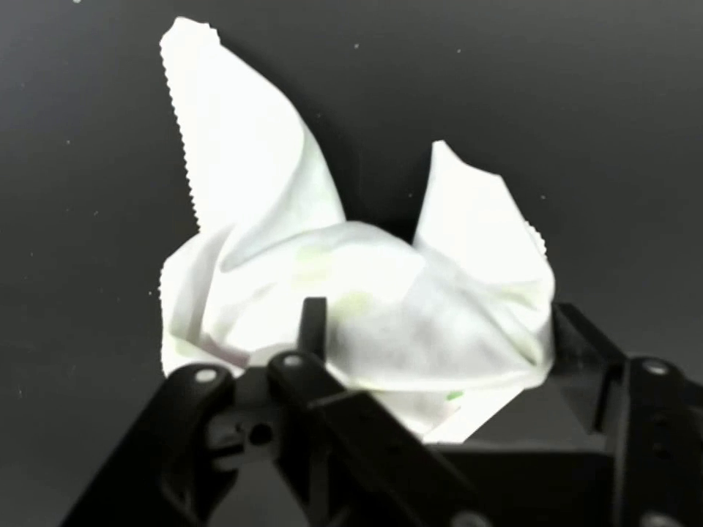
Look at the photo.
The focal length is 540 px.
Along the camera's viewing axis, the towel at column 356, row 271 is 6.4 inches out.
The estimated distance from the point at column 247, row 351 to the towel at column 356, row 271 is 1.6 inches.
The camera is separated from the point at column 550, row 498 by 3.4 inches.
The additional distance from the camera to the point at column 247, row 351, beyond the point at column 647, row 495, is 3.2 inches.
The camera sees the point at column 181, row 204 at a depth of 8.5 inches.
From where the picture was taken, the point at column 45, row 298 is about 9.3 inches away.
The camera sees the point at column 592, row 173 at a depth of 7.9 inches.
